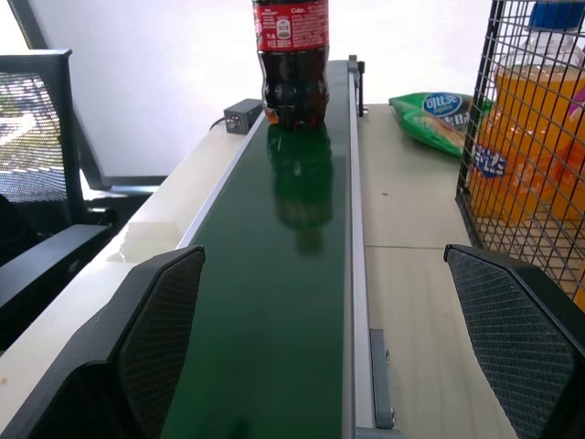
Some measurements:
Input: What's the range from the camera to pixel (477, 208)?
Options: 13 cm | 20 cm | 31 cm
Output: 31 cm
Input: Range to pixel (525, 74)?
Options: 13 cm | 3 cm | 24 cm | 7 cm
Output: 24 cm
Input: Give an estimate of the distance between pixel (104, 276) and pixel (477, 208).
Options: 32 cm | 63 cm | 126 cm | 16 cm
Output: 32 cm
Input: Any idea how far pixel (511, 187) is from pixel (316, 397)?
Options: 24 cm | 81 cm | 13 cm | 44 cm
Output: 24 cm
